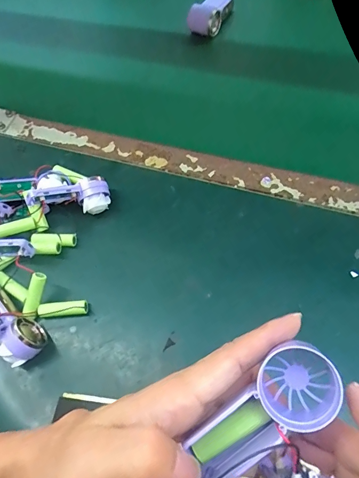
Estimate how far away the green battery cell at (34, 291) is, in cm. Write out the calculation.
Edges: (40, 272), (29, 315)
Actual span ≈ 4.7 cm
Apparent span = √((40 − 29)² + (315 − 272)²) = 44 px
Focal length ≈ 370 px
Distance from the camera = focal length × actual span / apparent span = 370 × 4.7 / 44 = 39.5 cm
